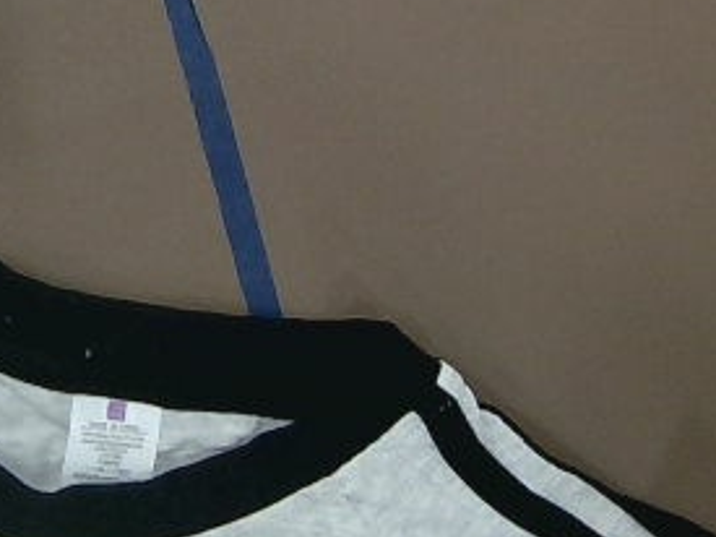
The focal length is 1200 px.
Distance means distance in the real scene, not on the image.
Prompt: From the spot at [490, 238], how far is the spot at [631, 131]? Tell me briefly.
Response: About 5.7 centimetres.

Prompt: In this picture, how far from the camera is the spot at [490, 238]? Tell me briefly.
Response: Roughly 37.5 centimetres from the viewpoint.

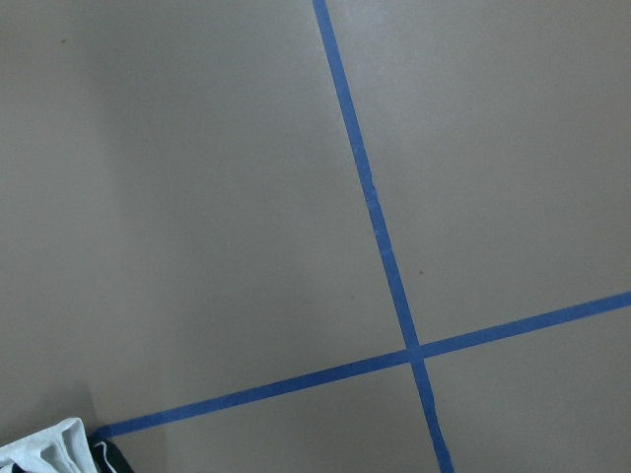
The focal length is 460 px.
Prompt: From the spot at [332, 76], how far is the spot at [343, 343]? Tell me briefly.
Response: About 21.0 centimetres.

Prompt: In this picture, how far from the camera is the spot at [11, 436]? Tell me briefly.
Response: Roughly 36.5 centimetres from the viewpoint.

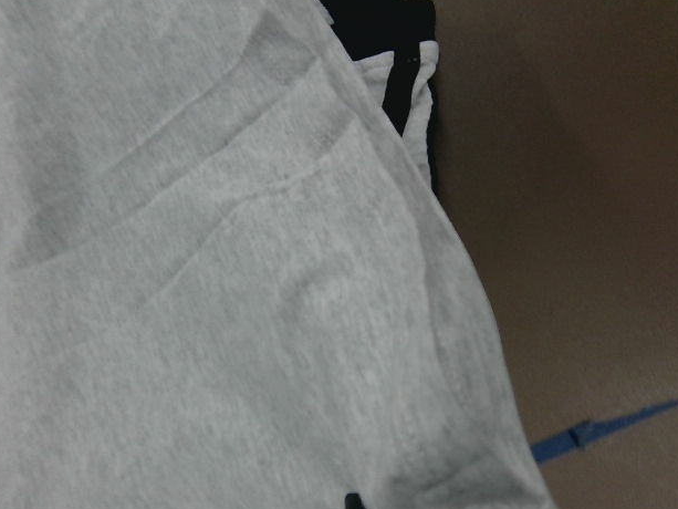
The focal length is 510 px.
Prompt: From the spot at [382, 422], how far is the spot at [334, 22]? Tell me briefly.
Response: About 17.3 centimetres.

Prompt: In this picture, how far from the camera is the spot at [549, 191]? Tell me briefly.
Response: Roughly 23.0 centimetres from the viewpoint.

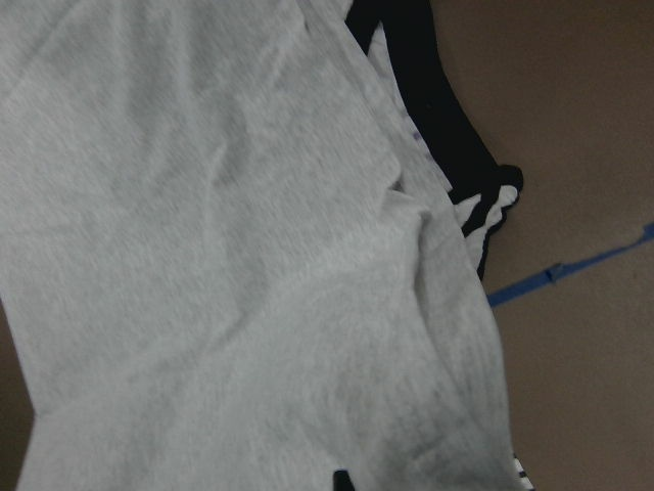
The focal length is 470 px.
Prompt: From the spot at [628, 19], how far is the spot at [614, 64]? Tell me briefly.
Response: About 2.3 centimetres.

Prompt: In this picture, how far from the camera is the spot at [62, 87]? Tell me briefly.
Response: Roughly 31.7 centimetres from the viewpoint.

